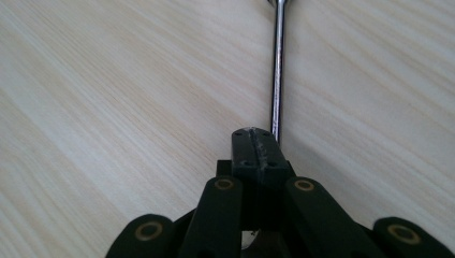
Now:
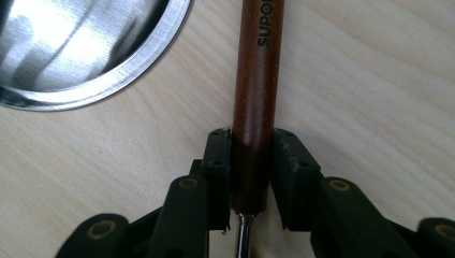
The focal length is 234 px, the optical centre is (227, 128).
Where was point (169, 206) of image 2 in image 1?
on the gripper
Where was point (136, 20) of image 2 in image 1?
out of view
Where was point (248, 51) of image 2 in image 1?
moved
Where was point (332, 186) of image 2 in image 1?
on the gripper
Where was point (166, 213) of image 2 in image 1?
on the gripper
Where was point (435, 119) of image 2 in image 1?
out of view
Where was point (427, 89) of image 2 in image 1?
out of view
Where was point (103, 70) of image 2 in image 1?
out of view
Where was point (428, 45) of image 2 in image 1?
out of view
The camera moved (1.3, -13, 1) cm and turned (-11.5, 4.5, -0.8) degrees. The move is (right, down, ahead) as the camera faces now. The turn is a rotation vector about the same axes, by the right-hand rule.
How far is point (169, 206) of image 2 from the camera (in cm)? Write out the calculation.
In image 1: it moves with the camera, so can't triangulate
Depth by eye: about 5.7 cm
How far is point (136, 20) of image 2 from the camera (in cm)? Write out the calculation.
In image 1: out of view, so can't triangulate
Depth by eye: about 11.1 cm
